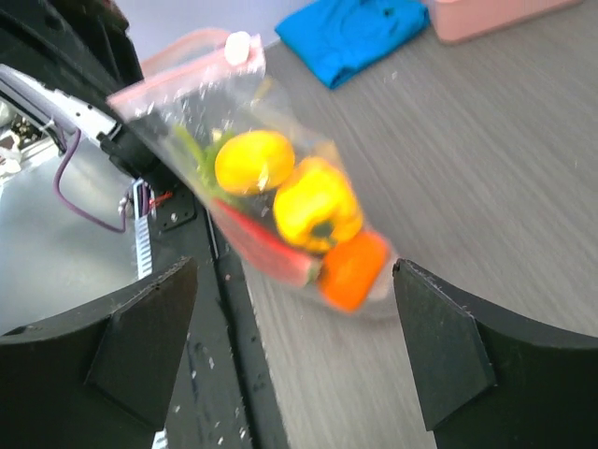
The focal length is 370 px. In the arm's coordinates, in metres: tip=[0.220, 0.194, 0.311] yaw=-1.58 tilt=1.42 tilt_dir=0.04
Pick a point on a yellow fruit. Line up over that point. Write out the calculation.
Yellow fruit: at (256, 161)
Going straight down, the gripper lands at: (381, 376)
Gap right in the image ≈ -0.048 m
Gap up in the image ≈ 0.114 m
Image right, in the arm's axes = (cos(yaw), sin(yaw)) = (cos(-1.58), sin(-1.58)) = (-0.009, -1.000)
Image up, in the arm's axes = (-sin(yaw), cos(yaw)) = (1.000, -0.009)
Move = gap right × image right + gap up × image up = -0.048 × (-0.009, -1.000) + 0.114 × (1.000, -0.009) = (0.114, 0.047) m
Goal = tip + move = (0.220, 0.194) + (0.114, 0.047) = (0.334, 0.241) m
Distance to move = √(0.114² + 0.047²) = 0.123 m
Lined up to begin with (within 0.02 m)? 0.123 ≥ 0.02, so no
